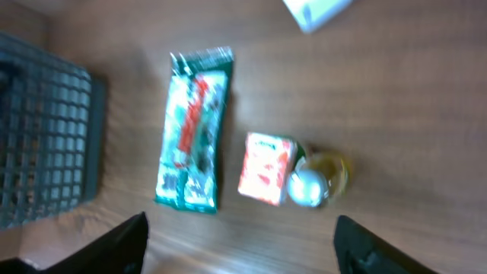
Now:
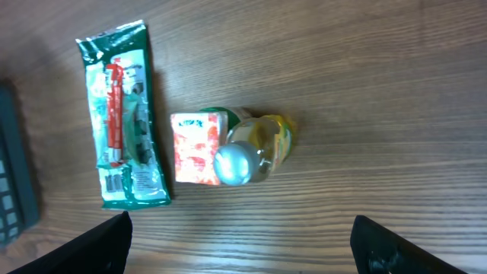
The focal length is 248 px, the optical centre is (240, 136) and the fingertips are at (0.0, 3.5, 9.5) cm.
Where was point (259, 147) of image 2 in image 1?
[327, 179]
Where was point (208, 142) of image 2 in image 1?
[277, 165]
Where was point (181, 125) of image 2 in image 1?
[256, 145]
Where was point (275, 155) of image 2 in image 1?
[337, 190]
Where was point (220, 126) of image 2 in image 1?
[290, 153]
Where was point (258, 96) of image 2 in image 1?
[322, 134]
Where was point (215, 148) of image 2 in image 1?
[282, 172]
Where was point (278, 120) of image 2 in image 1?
[341, 159]
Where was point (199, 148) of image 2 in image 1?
[268, 168]
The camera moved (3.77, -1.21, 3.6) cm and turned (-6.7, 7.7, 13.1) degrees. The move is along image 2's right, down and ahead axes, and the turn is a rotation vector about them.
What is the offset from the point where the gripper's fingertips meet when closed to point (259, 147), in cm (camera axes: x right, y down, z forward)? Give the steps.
Same point in image 1: (327, 179)
Lens distortion: small
Corrected for the turn = (327, 179) rotated by (6.7, -7.7, -13.1) degrees = (295, 133)
Disparity in x = 295 - 259 = 36 px
Pixels from centre = 295 - 240 = 55 px
Depth = (focal length * move right - pixels from centre * move ahead) / disparity = (248 * 3.77 - 55 * 3.6) / 36 = (934.96 - 198) / 36 = 736.96 / 36 = 20.5 cm
Right of the camera = (x - centre x) * depth / focal length = (259 - 240) * 20.5 / 248 = 1.6 cm
Down from the camera = (y - centre y) * depth / focal length = (147 - 136) * 20.5 / 248 = 0.9 cm
Offset = (right, down, depth) - fingertips = (1.6, 0.9, 20.5) - (0.0, 3.5, 9.5) = (1.6, -2.6, 11.0) cm
Between the fingers? no
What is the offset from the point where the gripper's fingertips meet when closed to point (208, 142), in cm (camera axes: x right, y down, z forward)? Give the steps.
Same point in image 1: (277, 165)
Lens distortion: small
Corrected for the turn = (277, 165) rotated by (6.7, -7.7, -13.1) degrees = (246, 131)
Disparity in x = 246 - 208 = 38 px
Pixels from centre = 246 - 240 = 6 px
Depth = (focal length * move right - pixels from centre * move ahead) / disparity = (248 * 3.77 - 6 * 3.6) / 38 = (934.96 - 21.6) / 38 = 913.36 / 38 = 24.0 cm
Right of the camera = (x - centre x) * depth / focal length = (208 - 240) * 24.0 / 248 = -3.1 cm
Down from the camera = (y - centre y) * depth / focal length = (142 - 136) * 24.0 / 248 = 0.6 cm
Offset = (right, down, depth) - fingertips = (-3.1, 0.6, 24.0) - (0.0, 3.5, 9.5) = (-3.1, -2.9, 14.5) cm
Between the fingers? no
